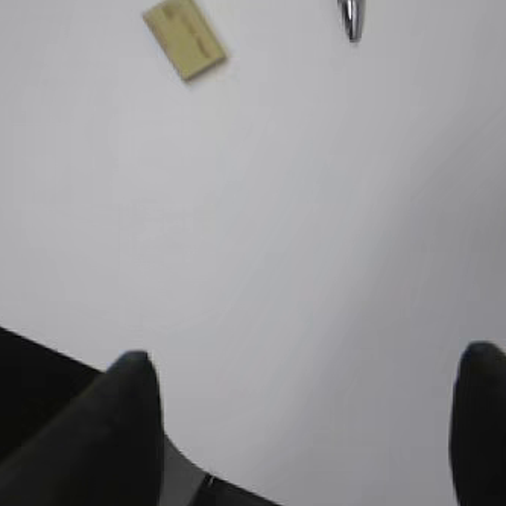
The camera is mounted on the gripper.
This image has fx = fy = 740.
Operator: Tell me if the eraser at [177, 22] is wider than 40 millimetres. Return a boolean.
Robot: False
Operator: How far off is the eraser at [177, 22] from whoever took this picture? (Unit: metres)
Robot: That's 0.31 metres.
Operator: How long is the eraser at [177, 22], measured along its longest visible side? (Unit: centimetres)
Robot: Around 3 centimetres long.
